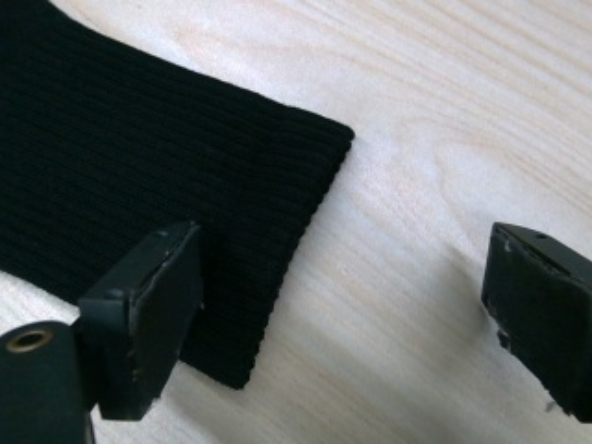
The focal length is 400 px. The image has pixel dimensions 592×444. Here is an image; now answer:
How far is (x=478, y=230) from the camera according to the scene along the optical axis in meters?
0.11

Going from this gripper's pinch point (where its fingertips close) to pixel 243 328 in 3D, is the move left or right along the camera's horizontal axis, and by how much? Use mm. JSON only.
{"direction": "left", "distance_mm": 24}

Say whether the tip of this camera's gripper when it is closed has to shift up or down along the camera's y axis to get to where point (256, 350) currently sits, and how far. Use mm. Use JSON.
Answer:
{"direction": "down", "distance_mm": 25}

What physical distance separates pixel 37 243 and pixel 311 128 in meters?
0.07

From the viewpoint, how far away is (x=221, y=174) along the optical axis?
9.7cm

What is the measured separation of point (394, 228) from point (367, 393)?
0.144 feet

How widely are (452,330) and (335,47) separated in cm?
9.1

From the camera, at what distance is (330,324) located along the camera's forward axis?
106mm

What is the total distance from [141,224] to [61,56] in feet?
0.18

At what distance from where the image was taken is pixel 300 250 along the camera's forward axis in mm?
110

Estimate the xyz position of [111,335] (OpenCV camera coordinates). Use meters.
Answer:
(-0.028, 0.017, 0.061)

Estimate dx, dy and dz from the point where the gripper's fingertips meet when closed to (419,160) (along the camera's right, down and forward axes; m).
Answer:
(0.024, -0.025, 0.004)

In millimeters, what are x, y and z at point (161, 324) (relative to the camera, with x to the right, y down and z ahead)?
(-23, 18, 70)

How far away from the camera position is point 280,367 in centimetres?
10.3

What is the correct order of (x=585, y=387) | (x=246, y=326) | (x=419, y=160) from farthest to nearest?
(x=419, y=160), (x=246, y=326), (x=585, y=387)

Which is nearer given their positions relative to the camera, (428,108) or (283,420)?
(283,420)

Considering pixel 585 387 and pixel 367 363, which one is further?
pixel 367 363

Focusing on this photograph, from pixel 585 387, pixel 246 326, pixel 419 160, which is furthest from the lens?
pixel 419 160

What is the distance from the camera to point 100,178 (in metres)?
0.10

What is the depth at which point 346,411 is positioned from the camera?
0.10 meters

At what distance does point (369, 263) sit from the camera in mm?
109

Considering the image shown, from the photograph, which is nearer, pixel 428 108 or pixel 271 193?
pixel 271 193

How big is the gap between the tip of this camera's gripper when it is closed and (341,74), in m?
0.05

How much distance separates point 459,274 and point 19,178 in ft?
0.38

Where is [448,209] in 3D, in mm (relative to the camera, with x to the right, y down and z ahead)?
(43, -3, 113)

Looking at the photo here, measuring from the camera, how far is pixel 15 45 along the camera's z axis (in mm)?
110

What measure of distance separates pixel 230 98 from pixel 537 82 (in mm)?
95
